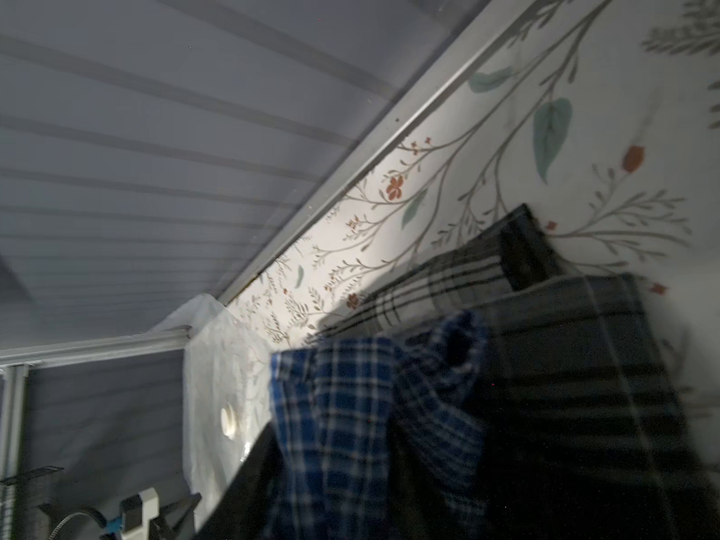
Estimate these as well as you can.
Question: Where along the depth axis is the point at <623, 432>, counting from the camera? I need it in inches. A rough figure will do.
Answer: The depth is 4 in.

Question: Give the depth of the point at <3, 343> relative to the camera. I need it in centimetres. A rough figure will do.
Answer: The depth is 58 cm.

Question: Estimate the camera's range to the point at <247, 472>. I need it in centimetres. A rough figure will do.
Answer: The point at <247, 472> sits about 7 cm away.

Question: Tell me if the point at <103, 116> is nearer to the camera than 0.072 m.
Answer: no

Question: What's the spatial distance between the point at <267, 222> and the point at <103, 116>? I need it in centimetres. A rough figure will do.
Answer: I'd say 19 cm.

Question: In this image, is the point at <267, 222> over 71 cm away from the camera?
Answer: no

